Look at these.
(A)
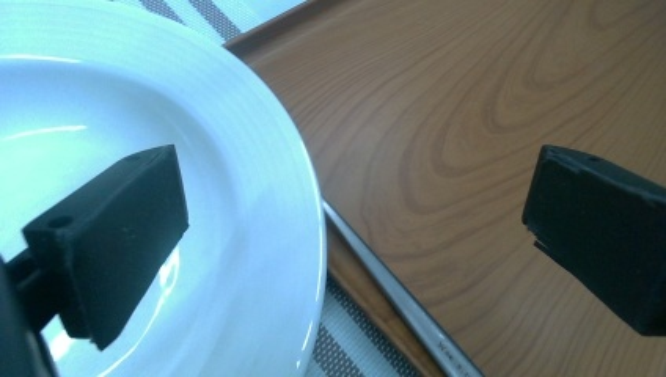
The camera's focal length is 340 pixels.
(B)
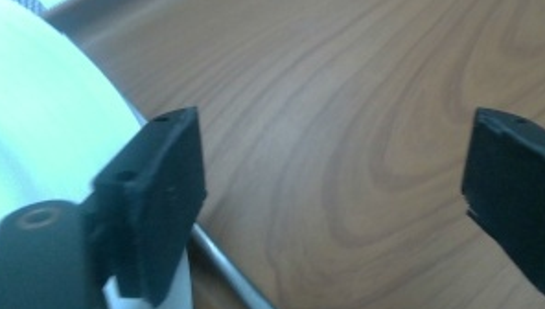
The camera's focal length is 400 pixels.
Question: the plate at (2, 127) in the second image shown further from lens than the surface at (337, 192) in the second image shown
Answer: no

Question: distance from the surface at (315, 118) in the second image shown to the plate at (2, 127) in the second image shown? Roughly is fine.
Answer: about 10 cm

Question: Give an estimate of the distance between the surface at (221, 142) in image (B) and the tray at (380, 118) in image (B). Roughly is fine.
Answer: about 6 cm

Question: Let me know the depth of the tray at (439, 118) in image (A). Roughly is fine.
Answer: about 19 cm

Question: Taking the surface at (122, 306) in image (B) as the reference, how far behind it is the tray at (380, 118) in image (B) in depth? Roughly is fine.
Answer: about 6 cm

